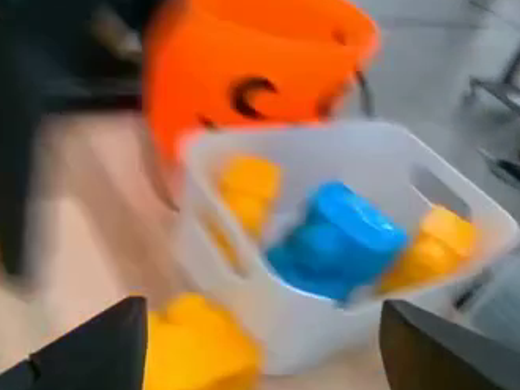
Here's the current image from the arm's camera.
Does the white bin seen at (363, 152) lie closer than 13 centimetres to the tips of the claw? No.
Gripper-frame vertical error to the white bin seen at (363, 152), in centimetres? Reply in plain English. Shift 2.8 centimetres down.
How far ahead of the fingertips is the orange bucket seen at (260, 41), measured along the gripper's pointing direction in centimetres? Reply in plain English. The orange bucket is 25.7 centimetres ahead.
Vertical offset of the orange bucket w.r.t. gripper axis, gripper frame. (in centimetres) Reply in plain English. 5.4 centimetres up.
